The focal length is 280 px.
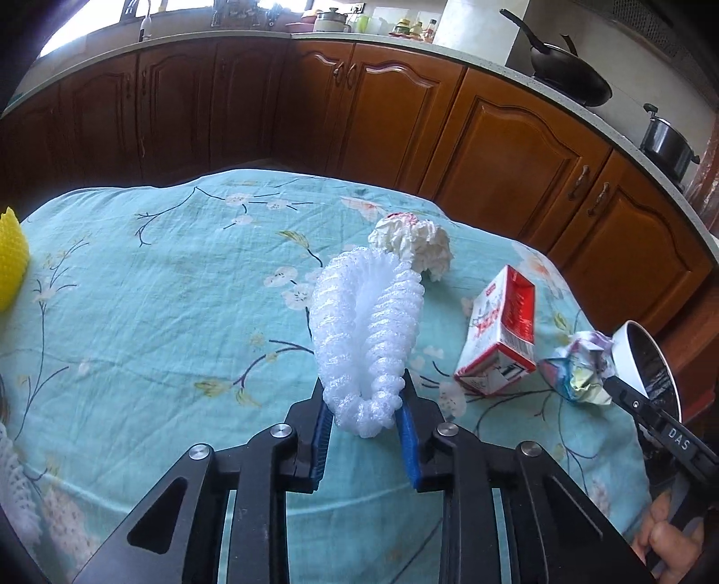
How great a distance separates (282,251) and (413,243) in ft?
0.37

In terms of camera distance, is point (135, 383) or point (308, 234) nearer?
point (135, 383)

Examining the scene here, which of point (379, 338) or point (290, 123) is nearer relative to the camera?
point (379, 338)

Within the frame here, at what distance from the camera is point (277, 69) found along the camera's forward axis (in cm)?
86.4

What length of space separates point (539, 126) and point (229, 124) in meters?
1.15

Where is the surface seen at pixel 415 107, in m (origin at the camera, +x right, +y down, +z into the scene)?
(0.184, -0.645, 0.745)

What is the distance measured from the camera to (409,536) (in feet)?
0.38

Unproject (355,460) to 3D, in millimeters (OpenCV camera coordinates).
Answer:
(-2, 88, 142)

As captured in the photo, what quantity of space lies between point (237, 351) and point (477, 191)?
839 millimetres

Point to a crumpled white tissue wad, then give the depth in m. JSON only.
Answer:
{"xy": [414, 243], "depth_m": 0.211}

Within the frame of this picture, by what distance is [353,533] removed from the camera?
0.11 meters

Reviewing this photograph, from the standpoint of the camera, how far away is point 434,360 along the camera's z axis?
0.654 ft

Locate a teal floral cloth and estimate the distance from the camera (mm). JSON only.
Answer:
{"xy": [157, 315], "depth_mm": 168}

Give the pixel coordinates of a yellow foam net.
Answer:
(11,256)

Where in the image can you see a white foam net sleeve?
(369,333)

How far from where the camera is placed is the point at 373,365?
106mm

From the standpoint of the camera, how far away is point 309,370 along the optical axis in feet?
0.57

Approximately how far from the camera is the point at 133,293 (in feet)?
0.57

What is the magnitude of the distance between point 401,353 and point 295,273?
0.14m

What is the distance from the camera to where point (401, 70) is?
2.274 feet

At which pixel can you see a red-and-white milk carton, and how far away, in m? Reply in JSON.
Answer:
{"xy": [499, 333], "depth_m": 0.159}

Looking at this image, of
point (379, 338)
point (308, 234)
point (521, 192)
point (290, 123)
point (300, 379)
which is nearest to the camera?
point (379, 338)
